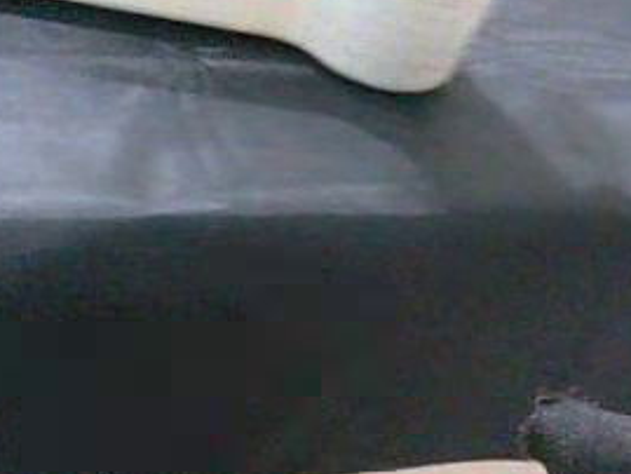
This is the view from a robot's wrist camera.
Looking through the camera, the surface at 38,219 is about 0.23 meters away.
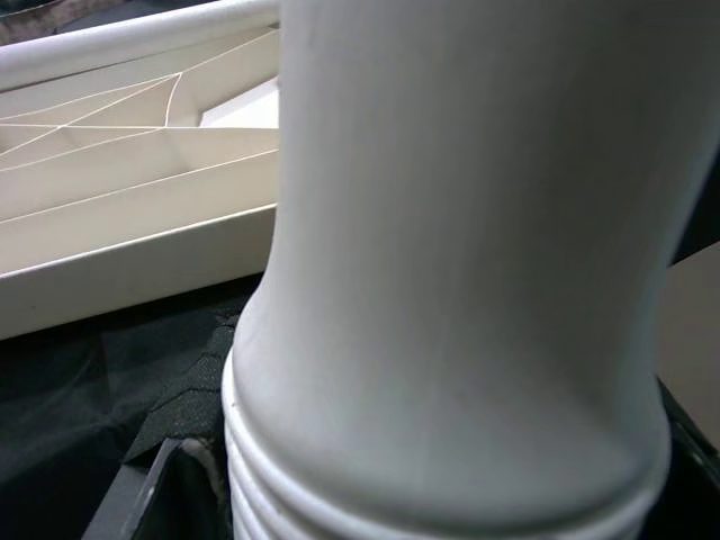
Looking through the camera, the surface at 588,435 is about 0.06 meters away.
